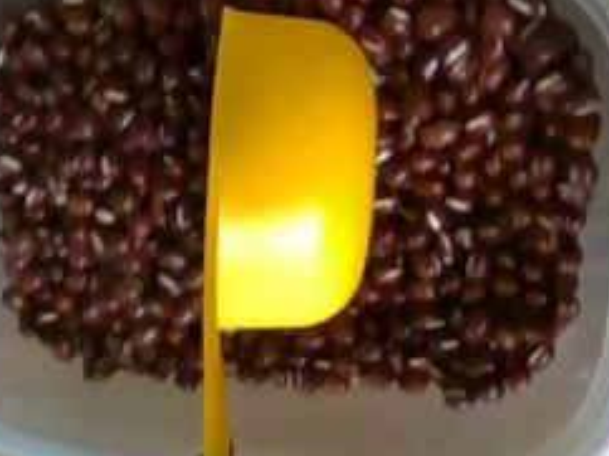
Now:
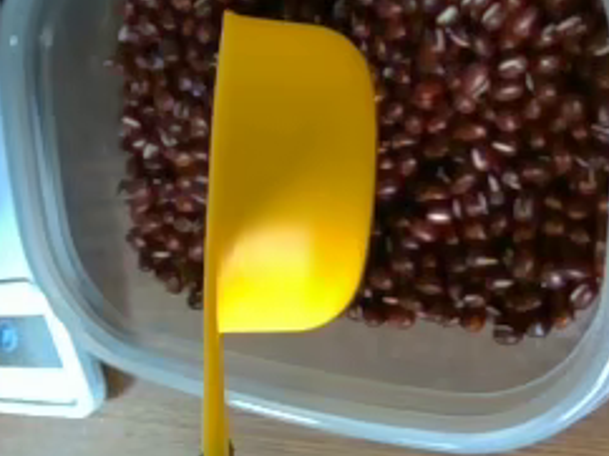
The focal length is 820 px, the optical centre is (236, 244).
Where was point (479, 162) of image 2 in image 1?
[433, 221]
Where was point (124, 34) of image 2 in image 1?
[2, 59]
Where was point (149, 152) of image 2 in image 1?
[33, 198]
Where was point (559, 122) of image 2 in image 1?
[521, 181]
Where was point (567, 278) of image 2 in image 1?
[521, 340]
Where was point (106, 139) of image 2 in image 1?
out of view
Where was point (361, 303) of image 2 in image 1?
[289, 368]
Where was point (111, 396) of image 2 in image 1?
out of view
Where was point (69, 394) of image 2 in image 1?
out of view
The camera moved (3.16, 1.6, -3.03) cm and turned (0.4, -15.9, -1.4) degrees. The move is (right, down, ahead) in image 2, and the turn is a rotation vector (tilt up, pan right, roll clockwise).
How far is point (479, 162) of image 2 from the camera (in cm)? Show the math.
In image 1: (433, 221)
Lens distortion: small
Corrected for the turn = (433, 221) rotated by (-0.4, 15.9, 1.4) degrees = (699, 233)
Parallax in x = 699 − 479 = 220 px
Pixels from centre = 699 − 236 = 463 px
Depth = (focal length × move right − pixels from centre × move ahead) ÷ parallax = (820 × 3.16 − 463 × (-3.03)) ÷ 220 = (2591.2 − (-1402.89)) ÷ 220 = 3994.09 ÷ 220 = 18.2 cm
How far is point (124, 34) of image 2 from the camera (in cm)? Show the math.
In image 1: (2, 59)
Lens distortion: small
Corrected for the turn = (2, 59) rotated by (-0.4, 15.9, 1.4) degrees = (240, 69)
Parallax in x = 240 − 124 = 116 px
Pixels from centre = 240 − 236 = 4 px
Depth = (focal length × move right − pixels from centre × move ahead) ÷ parallax = (820 × 3.16 − 4 × (-3.03)) ÷ 116 = (2591.2 − (-12.12)) ÷ 116 = 2603.32 ÷ 116 = 22.4 cm
